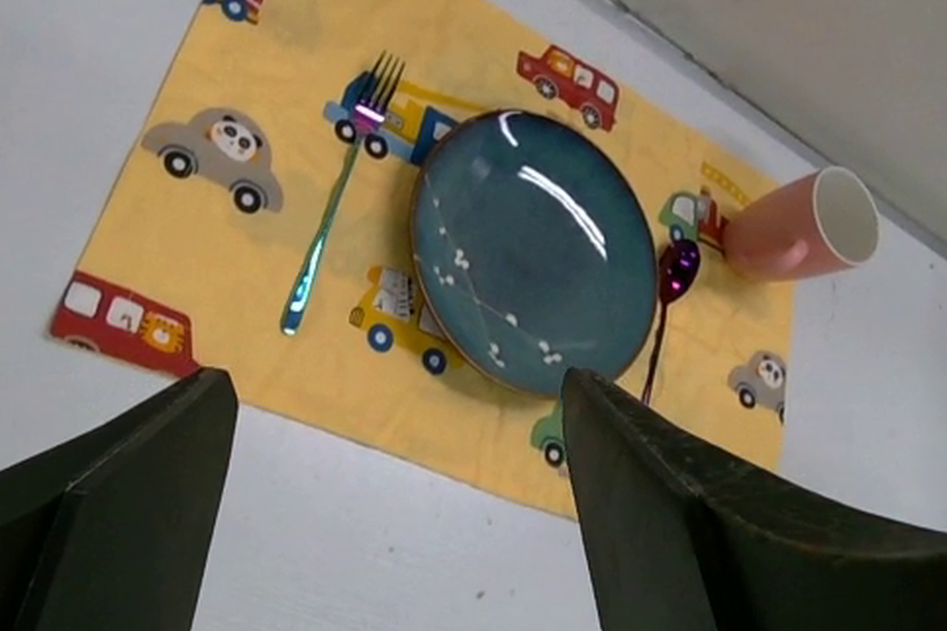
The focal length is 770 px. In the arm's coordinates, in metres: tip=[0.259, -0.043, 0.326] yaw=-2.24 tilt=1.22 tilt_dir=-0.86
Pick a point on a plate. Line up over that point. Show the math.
Plate: pixel (534, 251)
Going straight down, the gripper lands at: (146, 472)
Offset right in the picture ≈ 0.257 m
Offset up in the picture ≈ 0.166 m
Picture right, in the arm's axes = (cos(yaw), sin(yaw)) = (cos(-2.24), sin(-2.24)) = (-0.620, -0.784)
Picture up, in the arm's axes = (-sin(yaw), cos(yaw)) = (0.784, -0.620)
Move = offset right × picture right + offset up × picture up = 0.257 × (-0.620, -0.784) + 0.166 × (0.784, -0.620) = (-0.029, -0.304) m
Target = tip + move = (0.259, -0.043) + (-0.029, -0.304) = (0.230, -0.347) m
Distance to move = √((-0.029)² + (-0.304)²) = 0.305 m
Lined up before moving (within 0.02 m)? 0.305 ≥ 0.02, so no
